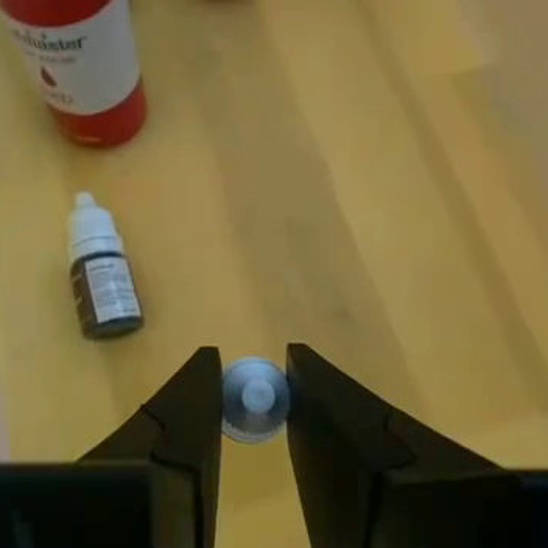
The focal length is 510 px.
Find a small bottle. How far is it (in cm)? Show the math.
Location: (109, 312)
Edge pixels: (70, 271), (124, 258)
Span in pixels = √((124 − 70)² + (271 − 258)²) = 56 px
True span ≈ 1.7 cm
Depth = focal length × true span ÷ span in pixels = 510 × 1.7 ÷ 56 = 15.5 cm
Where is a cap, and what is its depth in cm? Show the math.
Location: (95, 238)
Edge pixels: (68, 228), (113, 220)
Span in pixels = √((113 − 68)² + (228 − 220)²) = 46 px
True span ≈ 1.4 cm
Depth = focal length × true span ÷ span in pixels = 510 × 1.4 ÷ 46 = 15.5 cm
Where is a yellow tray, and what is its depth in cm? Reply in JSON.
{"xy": [338, 224], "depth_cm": 17.2}
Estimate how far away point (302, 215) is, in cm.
17.3
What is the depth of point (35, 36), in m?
0.13
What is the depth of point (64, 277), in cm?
16.7
